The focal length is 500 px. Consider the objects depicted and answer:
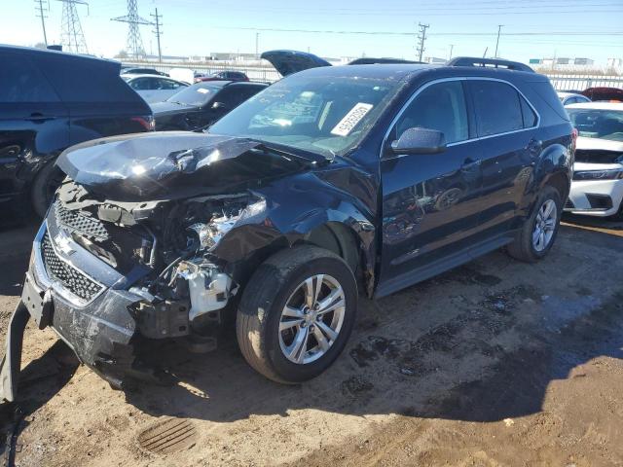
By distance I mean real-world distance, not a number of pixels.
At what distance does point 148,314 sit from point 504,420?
2.04 meters

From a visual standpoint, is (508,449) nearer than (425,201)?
Yes

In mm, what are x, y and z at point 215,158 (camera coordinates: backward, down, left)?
(-2674, -401, 509)

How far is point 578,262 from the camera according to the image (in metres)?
5.46

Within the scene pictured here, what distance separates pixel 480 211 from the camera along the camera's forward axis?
4250 mm

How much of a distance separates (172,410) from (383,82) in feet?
8.70

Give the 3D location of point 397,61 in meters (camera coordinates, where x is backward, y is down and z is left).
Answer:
(-4.76, -1.62, -0.81)

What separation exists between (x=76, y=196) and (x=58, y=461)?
1.53 metres

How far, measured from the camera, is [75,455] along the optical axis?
8.05ft

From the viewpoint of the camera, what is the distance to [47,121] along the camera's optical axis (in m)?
5.32

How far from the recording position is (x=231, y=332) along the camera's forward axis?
3143 mm

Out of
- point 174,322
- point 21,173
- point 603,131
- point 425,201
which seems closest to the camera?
point 174,322

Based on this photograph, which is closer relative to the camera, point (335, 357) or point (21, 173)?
point (335, 357)

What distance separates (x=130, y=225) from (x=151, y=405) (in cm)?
102

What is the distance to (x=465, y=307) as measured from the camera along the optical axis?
420 centimetres

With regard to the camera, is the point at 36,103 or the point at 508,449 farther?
the point at 36,103

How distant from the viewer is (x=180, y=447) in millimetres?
2537

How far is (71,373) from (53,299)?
1.94ft

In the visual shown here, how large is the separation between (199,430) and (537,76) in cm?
462

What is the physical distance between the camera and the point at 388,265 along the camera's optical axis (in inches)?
139

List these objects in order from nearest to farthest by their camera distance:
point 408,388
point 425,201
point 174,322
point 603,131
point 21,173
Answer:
point 174,322
point 408,388
point 425,201
point 21,173
point 603,131

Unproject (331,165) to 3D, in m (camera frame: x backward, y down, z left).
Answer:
(-3.16, -0.42, -0.13)

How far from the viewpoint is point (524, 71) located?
5062 mm
